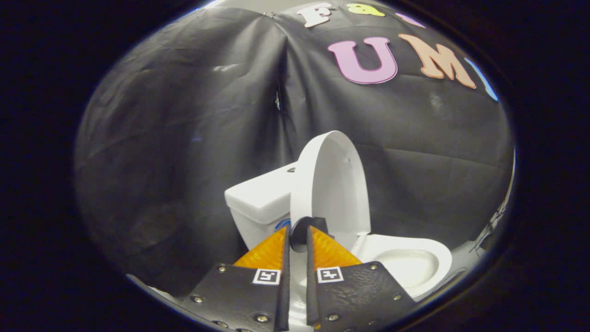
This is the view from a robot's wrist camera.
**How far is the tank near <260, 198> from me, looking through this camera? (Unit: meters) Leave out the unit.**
0.22

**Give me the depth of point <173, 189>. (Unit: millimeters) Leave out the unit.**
371

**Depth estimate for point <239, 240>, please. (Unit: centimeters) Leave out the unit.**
53

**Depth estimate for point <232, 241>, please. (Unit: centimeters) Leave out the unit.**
51

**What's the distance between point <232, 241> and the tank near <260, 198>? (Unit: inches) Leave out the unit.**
18

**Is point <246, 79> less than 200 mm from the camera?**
no

